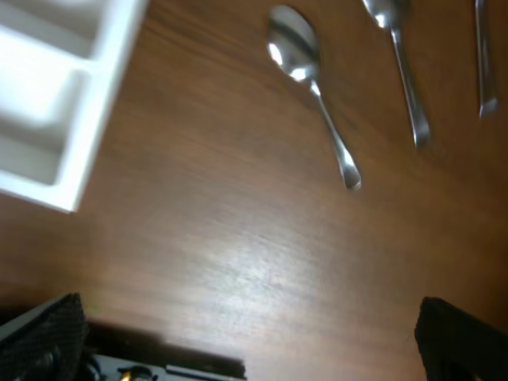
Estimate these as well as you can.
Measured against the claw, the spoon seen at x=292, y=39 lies right.
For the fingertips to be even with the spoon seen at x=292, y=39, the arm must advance 26.6 cm.
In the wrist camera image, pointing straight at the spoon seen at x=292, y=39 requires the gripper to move up.
